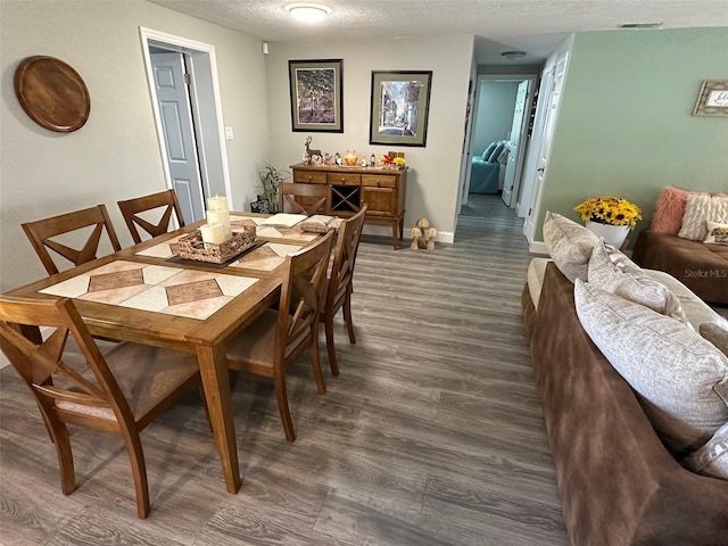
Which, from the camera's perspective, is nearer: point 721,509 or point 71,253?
point 721,509

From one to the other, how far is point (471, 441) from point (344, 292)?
1.05 meters

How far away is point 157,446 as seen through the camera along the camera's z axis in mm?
1682

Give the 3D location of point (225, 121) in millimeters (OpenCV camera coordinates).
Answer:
(-1460, -1604, 3893)

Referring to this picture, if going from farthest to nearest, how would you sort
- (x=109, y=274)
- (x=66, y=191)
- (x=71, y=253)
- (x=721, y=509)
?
(x=66, y=191) → (x=71, y=253) → (x=109, y=274) → (x=721, y=509)

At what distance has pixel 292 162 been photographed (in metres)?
4.77

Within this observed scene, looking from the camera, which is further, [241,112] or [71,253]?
[241,112]

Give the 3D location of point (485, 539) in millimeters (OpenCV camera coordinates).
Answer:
(441, 970, 1341)

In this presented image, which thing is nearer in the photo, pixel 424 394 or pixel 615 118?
pixel 424 394

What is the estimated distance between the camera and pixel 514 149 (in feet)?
21.4

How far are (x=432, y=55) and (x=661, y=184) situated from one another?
2688 mm

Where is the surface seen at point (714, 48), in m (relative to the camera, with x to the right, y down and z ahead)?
(3.10, -1.98, 3.25)

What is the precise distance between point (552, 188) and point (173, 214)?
3.90 metres

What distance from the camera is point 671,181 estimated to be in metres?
3.69

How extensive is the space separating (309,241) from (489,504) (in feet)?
4.89

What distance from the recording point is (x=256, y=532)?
1.35 meters

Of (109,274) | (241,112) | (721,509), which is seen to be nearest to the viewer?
(721,509)

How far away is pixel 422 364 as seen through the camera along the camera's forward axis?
228 cm

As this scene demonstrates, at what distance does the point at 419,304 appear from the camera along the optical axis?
3025mm

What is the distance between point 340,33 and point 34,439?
405 centimetres

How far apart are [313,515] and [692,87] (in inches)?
182

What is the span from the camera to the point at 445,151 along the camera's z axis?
4.22m

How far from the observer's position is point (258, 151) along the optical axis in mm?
4559
